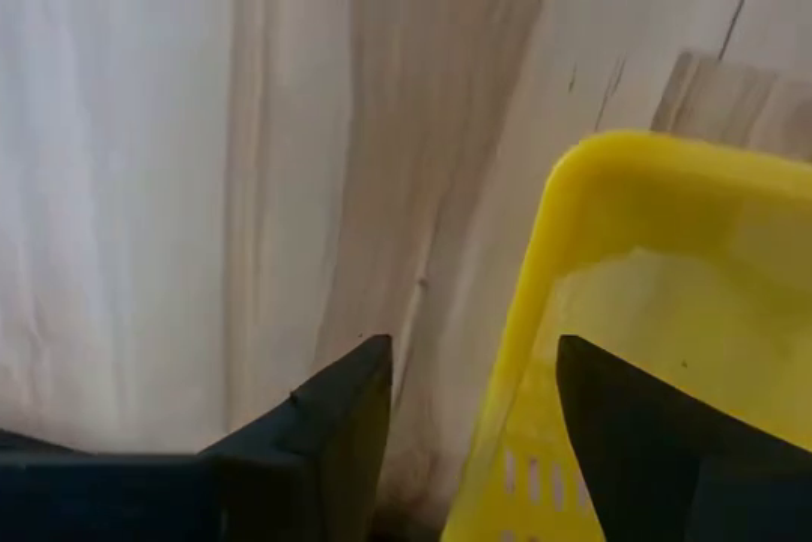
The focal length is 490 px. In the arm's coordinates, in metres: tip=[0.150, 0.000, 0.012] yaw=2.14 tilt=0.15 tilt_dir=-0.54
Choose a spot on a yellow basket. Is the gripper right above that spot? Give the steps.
Yellow basket: pixel (721, 258)
Spot straight below the gripper: (489, 290)
Gap right in the image ≈ 0.060 m
Gap up in the image ≈ 0.015 m
Image right, in the arm's axes = (cos(yaw), sin(yaw)) = (cos(2.14), sin(2.14)) = (-0.539, 0.842)
Image up, in the arm's axes = (-sin(yaw), cos(yaw)) = (-0.842, -0.539)
Move = gap right · image right + gap up · image up = 0.060 · (-0.539, 0.842) + 0.015 · (-0.842, -0.539) = (-0.045, 0.042) m
Goal = tip + move = (0.150, 0.000) + (-0.045, 0.042) = (0.105, 0.042) m
Length of the move = √((-0.045)² + 0.042²) = 0.062 m
Lined up (within 0.02 m)? 0.062 ≥ 0.02, so no
